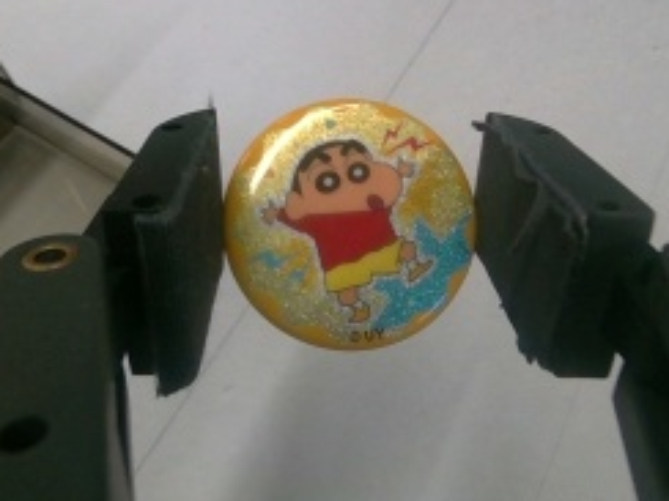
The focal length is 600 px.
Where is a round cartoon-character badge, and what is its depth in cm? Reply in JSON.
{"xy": [346, 195], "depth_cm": 9.6}
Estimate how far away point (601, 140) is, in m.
0.203
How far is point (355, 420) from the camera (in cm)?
15.8
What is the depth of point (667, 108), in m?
0.211
